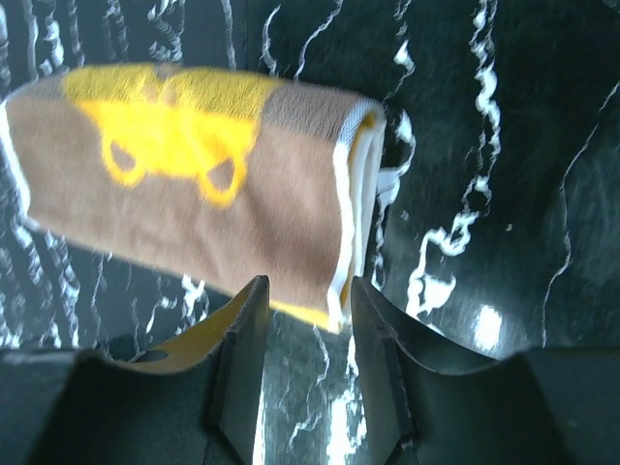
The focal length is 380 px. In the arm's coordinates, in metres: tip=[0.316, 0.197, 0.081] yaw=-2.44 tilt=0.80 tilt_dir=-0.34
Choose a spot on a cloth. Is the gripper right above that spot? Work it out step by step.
Cloth: pixel (223, 178)
Spot straight below the gripper: (349, 260)
Error right in the picture ≈ -0.080 m
Error up in the picture ≈ 0.039 m
Picture right, in the arm's axes = (cos(yaw), sin(yaw)) = (cos(-2.44), sin(-2.44)) = (-0.764, -0.645)
Picture up, in the arm's axes = (-sin(yaw), cos(yaw)) = (0.645, -0.764)
Move = error right * picture right + error up * picture up = -0.080 * (-0.764, -0.645) + 0.039 * (0.645, -0.764) = (0.086, 0.022) m
Goal = tip + move = (0.316, 0.197) + (0.086, 0.022) = (0.402, 0.219) m
Distance to move = sqrt(0.086^2 + 0.022^2) = 0.089 m
Lined up (within 0.02 m)? 0.089 >= 0.02, so no
